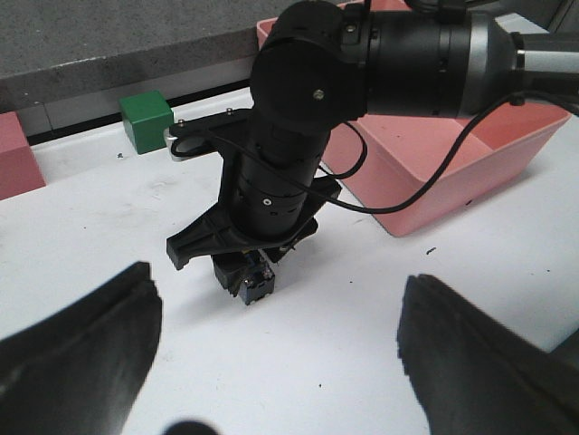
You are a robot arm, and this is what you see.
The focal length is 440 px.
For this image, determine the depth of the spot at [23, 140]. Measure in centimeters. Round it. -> approximately 44 centimeters
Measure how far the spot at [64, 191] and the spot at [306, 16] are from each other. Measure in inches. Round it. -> approximately 14 inches
